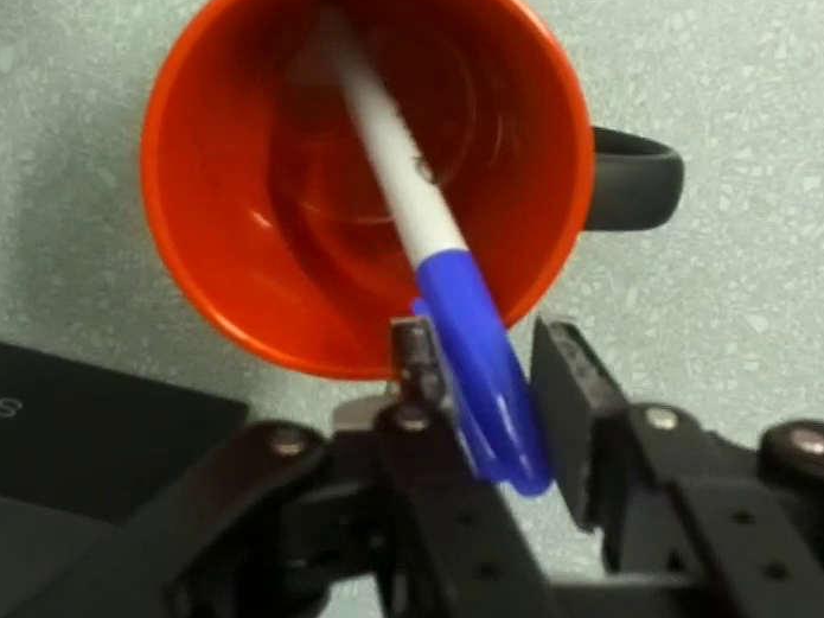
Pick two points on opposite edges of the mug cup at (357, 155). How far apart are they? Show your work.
Physical span ≈ 8.7 cm
Opposite edges: (155, 242), (571, 65)
Span in the image = √((571 − 155)² + (242 − 65)²) = 452 px
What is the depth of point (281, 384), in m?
0.285
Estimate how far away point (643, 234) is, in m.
0.261
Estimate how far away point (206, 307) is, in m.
0.177
